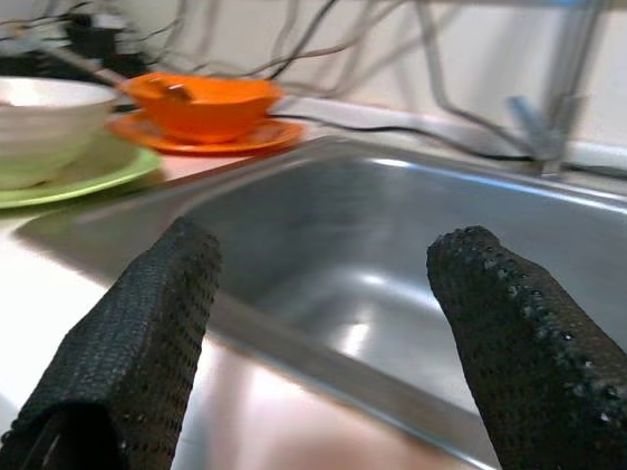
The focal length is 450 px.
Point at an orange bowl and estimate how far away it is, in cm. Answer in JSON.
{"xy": [222, 111], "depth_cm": 45.3}
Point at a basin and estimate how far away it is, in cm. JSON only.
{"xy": [326, 226], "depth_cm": 52.6}
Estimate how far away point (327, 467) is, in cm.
13.7
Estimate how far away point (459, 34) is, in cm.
54.7
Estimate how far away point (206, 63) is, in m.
0.764
